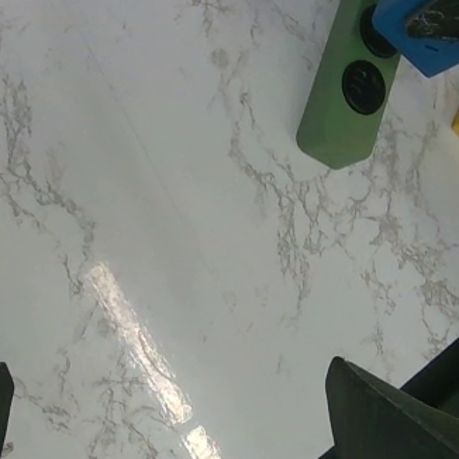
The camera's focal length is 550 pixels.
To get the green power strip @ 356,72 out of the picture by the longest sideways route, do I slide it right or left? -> left
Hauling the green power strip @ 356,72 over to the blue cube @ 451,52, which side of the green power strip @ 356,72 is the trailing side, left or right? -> left
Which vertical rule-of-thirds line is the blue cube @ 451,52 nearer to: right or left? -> right
